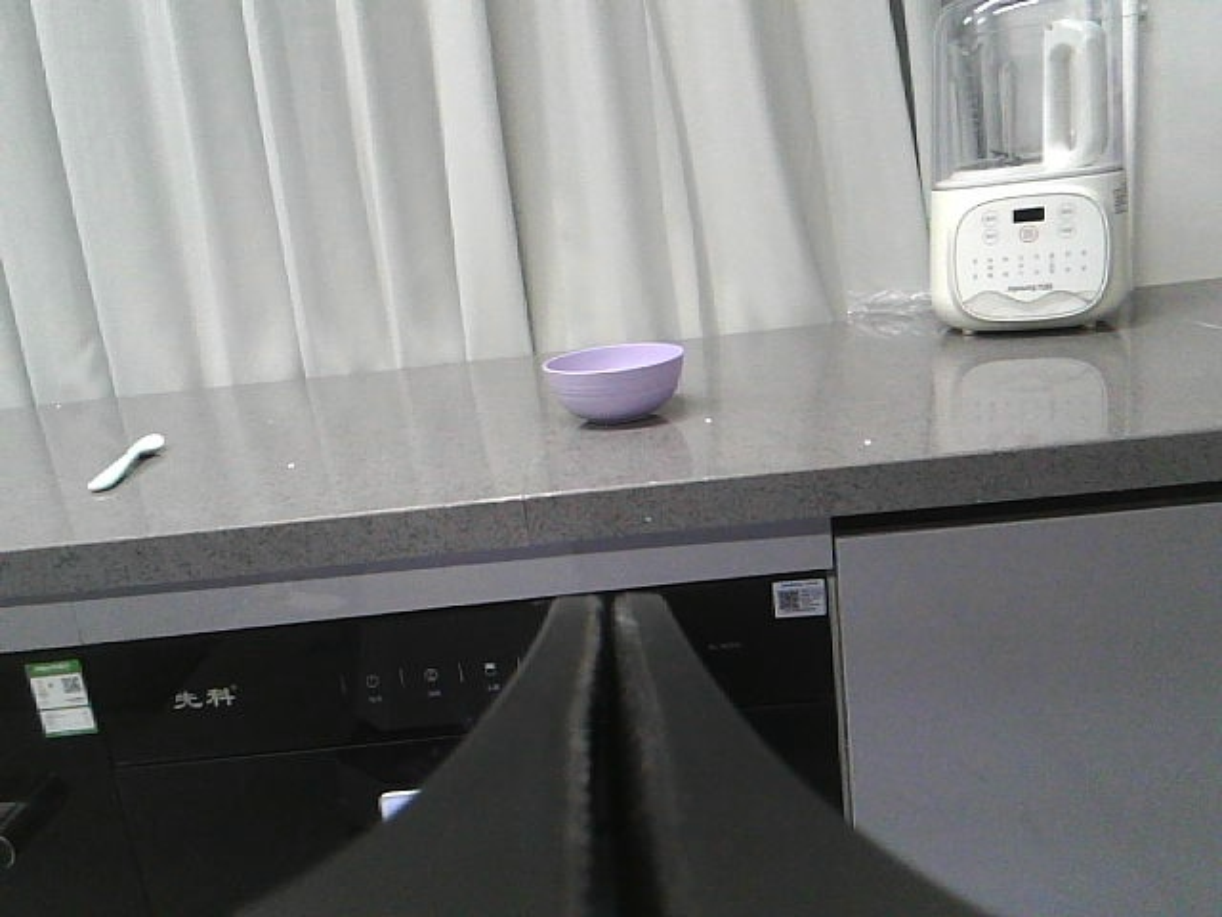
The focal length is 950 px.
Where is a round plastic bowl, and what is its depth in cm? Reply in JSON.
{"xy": [617, 383], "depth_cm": 83.4}
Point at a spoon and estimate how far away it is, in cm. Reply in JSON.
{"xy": [149, 444], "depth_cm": 97.6}
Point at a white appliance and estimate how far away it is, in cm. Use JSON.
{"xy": [1028, 201], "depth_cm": 100.6}
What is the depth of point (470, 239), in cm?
128.9
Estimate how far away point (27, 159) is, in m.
1.285
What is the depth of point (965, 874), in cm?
79.5
